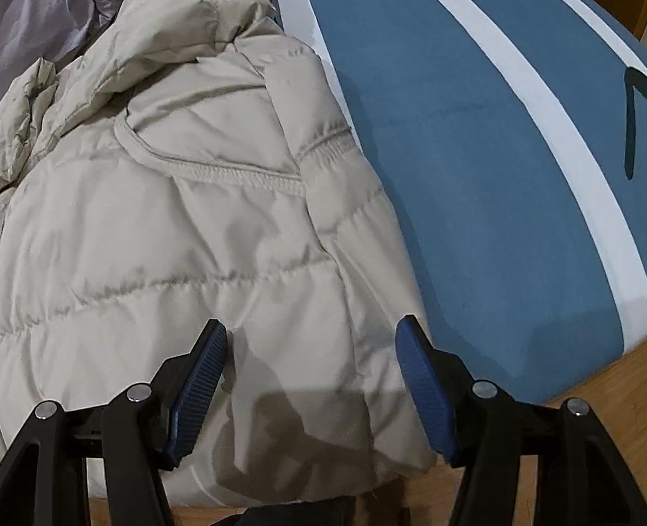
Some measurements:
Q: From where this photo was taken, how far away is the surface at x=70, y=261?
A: 13.9 cm
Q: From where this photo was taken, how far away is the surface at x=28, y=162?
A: 20.7 cm
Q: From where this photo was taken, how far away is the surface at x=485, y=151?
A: 15.2 cm
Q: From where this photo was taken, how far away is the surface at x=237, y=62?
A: 16.0 cm
